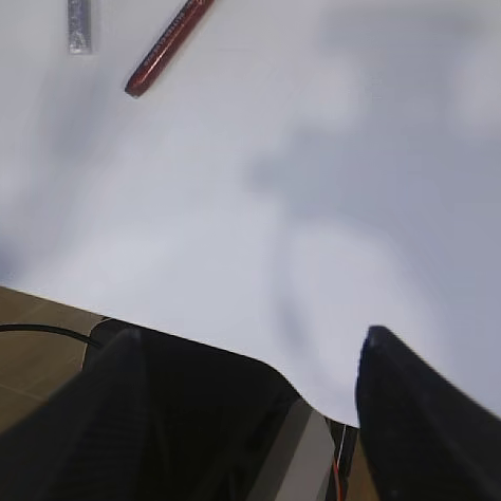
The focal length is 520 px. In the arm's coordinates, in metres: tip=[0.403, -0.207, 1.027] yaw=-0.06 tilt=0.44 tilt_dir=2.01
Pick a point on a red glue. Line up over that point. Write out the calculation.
Red glue: at (167, 41)
Going straight down, the gripper lands at: (317, 255)
Offset right in the image ≈ -0.108 m
Offset up in the image ≈ 0.152 m
Image right, in the arm's axes = (cos(yaw), sin(yaw)) = (cos(-0.06), sin(-0.06)) = (0.998, -0.060)
Image up, in the arm's axes = (-sin(yaw), cos(yaw)) = (0.060, 0.998)
Move = offset right × image right + offset up × image up = -0.108 × (0.998, -0.060) + 0.152 × (0.060, 0.998) = (-0.099, 0.158) m
Goal = tip + move = (0.403, -0.207) + (-0.099, 0.158) = (0.304, -0.049) m
Length of the move = √((-0.099)² + 0.158²) = 0.186 m
Lined up before moving (within 0.02 m)? 0.186 ≥ 0.02, so no
